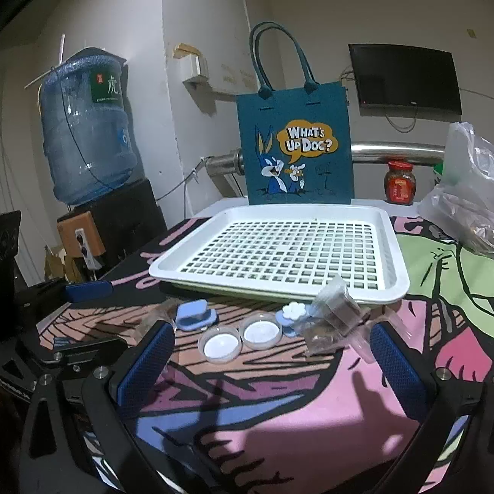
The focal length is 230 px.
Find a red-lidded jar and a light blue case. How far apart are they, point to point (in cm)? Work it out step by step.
Red-lidded jar: at (401, 182), depth ≈ 46.7 cm
Light blue case: at (194, 314), depth ≈ 21.7 cm
Gap in the image plane ≈ 44.1 cm
Depth gap = 46.7 - 21.7 = 25.0 cm
Total distance = √(gap in the image plane² + depth gap²) = √(44.1² + 25.0²) = 50.7 cm
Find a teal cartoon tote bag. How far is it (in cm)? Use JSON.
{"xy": [294, 146], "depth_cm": 50.0}
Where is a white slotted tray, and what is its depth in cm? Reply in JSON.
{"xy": [399, 266], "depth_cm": 22.2}
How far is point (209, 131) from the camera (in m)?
0.66
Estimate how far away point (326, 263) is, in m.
0.29
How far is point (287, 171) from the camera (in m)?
0.53
